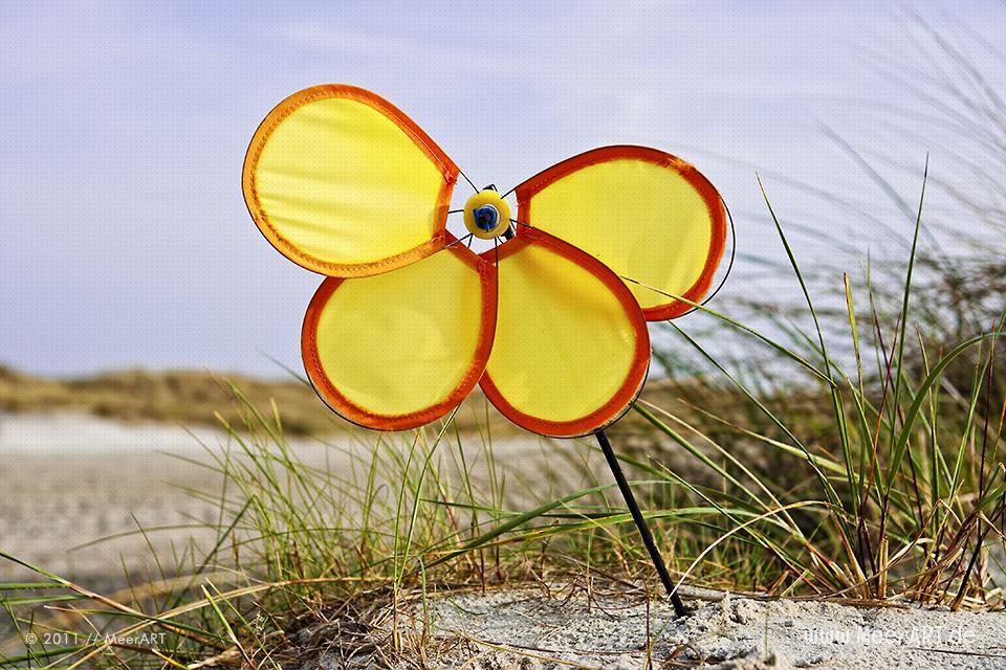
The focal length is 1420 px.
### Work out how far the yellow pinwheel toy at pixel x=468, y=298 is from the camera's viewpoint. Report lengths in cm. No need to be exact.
85cm.

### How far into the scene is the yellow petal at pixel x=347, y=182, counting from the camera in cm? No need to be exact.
86cm.

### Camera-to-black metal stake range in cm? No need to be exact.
83cm.

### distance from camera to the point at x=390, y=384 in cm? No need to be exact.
84cm.

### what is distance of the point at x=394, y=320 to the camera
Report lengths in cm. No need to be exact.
85cm.

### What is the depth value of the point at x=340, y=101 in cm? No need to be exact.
85cm.

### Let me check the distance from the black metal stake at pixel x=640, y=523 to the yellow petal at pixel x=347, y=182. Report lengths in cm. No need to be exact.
27cm.

